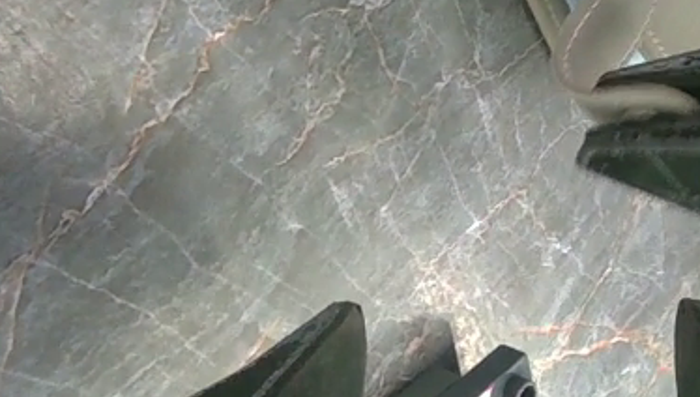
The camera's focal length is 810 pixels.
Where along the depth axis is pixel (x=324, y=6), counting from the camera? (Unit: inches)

6.7 in

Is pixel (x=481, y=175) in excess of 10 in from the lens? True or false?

False

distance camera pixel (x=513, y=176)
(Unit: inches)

8.6 in

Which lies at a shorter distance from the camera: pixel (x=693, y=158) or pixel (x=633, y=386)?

Pixel (x=693, y=158)

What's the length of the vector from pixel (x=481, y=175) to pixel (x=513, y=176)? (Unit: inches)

0.5 in

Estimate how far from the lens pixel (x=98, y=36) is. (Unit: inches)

5.7 in

